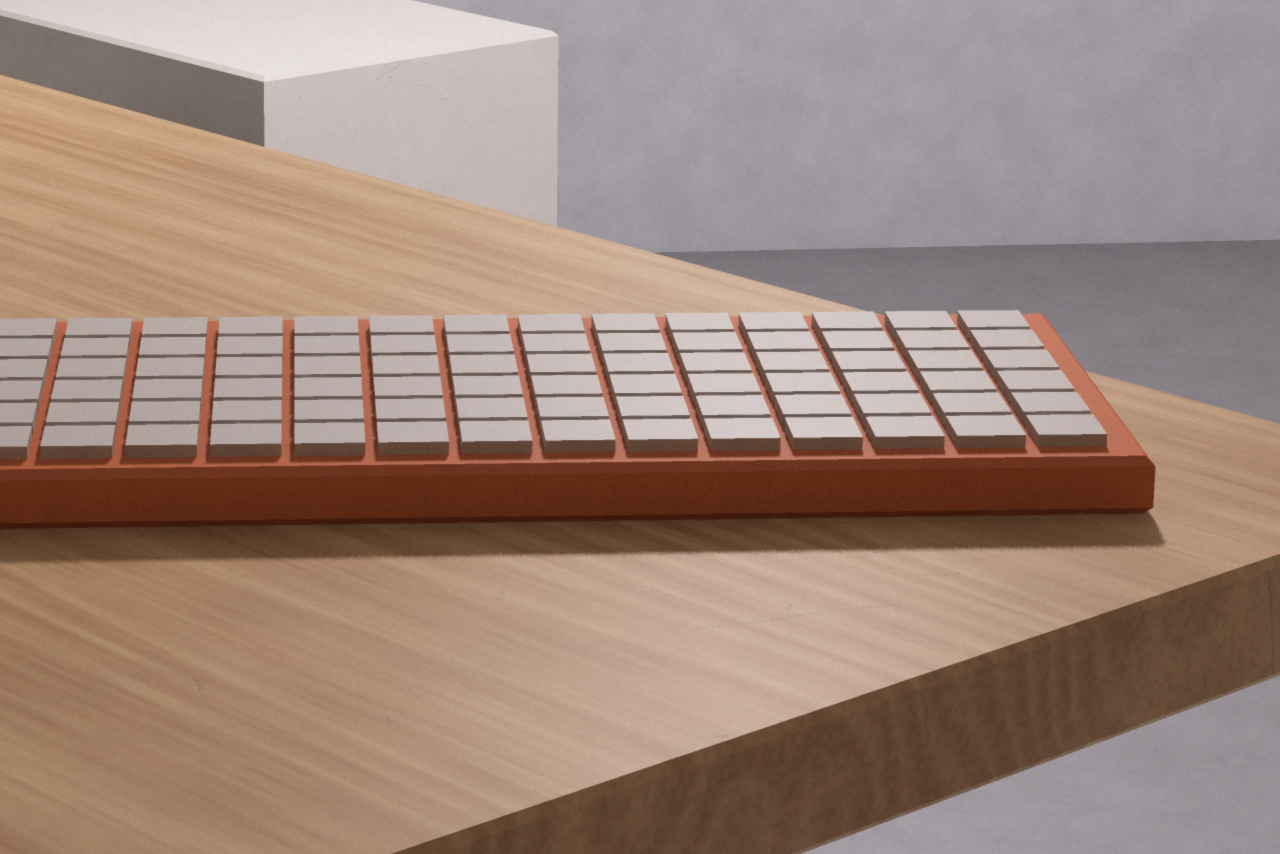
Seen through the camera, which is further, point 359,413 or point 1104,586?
point 359,413

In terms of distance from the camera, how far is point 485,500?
33.21 inches

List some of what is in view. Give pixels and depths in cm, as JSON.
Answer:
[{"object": "keyboard", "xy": [553, 420], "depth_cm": 86.6}]

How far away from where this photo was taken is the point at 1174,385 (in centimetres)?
379.3

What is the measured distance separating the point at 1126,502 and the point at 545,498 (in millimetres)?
134

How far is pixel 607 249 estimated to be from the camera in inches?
43.08

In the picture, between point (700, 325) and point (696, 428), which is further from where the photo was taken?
point (700, 325)

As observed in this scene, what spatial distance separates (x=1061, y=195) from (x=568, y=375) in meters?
3.489

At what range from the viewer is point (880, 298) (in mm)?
4109

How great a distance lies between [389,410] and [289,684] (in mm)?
138

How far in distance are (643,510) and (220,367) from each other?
4.81 inches

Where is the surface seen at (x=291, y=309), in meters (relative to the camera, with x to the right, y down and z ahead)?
(-0.096, -0.032, 1.024)

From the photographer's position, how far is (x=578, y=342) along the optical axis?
3.056 feet

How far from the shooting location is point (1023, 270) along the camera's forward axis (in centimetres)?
423.9

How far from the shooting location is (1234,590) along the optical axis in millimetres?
822

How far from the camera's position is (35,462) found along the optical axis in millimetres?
839

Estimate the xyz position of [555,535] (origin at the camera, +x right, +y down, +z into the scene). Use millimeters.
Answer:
(-19, 24, 839)

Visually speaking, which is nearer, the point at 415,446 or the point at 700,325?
the point at 415,446
